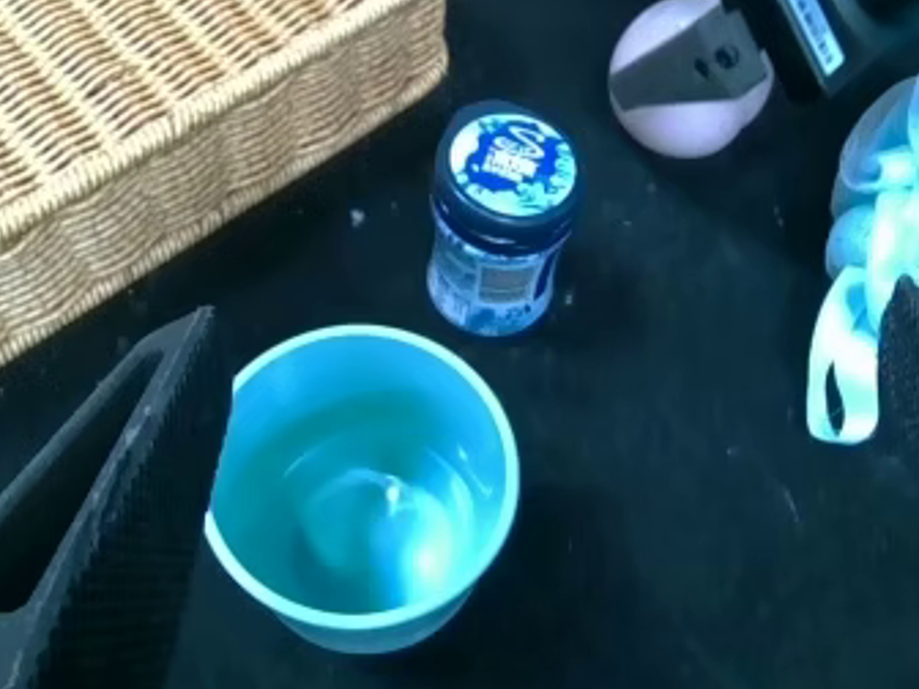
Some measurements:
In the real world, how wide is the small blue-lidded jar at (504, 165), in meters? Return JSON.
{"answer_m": 0.045}
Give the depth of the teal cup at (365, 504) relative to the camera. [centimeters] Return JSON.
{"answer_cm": 30.4}
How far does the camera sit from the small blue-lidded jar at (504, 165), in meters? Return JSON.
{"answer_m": 0.280}
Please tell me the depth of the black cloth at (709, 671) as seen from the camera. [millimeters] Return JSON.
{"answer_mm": 294}
